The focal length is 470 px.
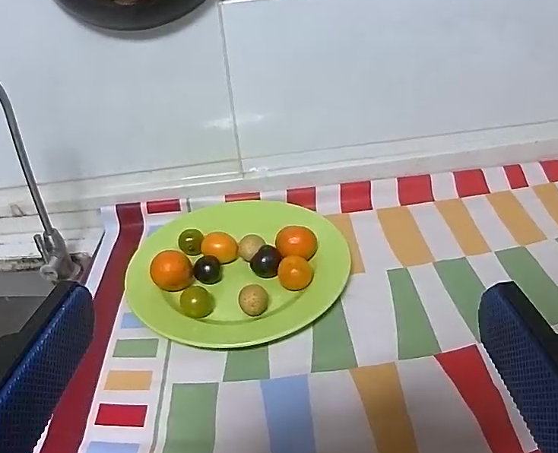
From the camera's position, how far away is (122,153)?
531mm

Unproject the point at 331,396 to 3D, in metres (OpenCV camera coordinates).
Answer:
(0.038, 0.130, 0.336)

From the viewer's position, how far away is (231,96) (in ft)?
1.647

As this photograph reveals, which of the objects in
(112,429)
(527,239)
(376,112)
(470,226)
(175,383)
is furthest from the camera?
(376,112)

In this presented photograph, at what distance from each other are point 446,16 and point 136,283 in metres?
0.439

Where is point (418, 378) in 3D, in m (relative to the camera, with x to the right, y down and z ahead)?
(0.106, 0.121, 0.338)

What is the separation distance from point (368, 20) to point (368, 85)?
0.250ft

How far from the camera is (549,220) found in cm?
47.4

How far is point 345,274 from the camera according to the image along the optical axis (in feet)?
1.390

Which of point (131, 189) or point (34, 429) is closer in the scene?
point (34, 429)

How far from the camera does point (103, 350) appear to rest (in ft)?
1.281

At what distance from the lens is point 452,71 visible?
1.650 feet

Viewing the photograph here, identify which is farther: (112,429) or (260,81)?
(260,81)

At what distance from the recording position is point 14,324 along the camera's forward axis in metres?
0.451

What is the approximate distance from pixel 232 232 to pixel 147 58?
21.3 cm

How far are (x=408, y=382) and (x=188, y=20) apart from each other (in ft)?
1.326

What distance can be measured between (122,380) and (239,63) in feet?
1.115

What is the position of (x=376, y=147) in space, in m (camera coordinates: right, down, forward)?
(0.118, -0.095, 0.551)

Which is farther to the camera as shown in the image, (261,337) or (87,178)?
(87,178)

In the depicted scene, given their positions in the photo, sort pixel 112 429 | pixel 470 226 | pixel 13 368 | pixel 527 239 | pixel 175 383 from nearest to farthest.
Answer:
pixel 13 368 → pixel 112 429 → pixel 175 383 → pixel 527 239 → pixel 470 226

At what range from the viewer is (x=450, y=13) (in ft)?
1.516

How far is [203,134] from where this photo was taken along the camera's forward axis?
20.71 inches

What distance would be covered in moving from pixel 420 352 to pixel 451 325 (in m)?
0.041
